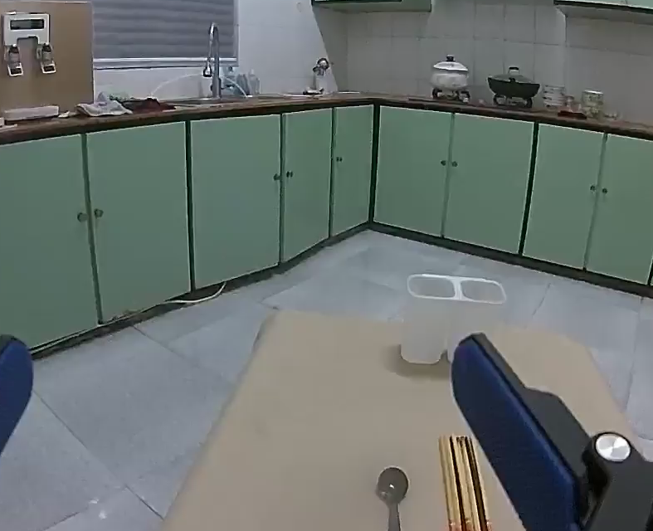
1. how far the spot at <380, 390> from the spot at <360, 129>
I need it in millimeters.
~2220 millimeters
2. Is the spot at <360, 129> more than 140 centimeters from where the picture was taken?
yes
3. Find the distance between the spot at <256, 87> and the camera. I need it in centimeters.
~270.0 centimeters
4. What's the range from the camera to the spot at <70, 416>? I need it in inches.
~51.0 inches
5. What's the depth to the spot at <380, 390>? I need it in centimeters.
~72.6 centimeters
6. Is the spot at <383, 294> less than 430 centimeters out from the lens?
yes
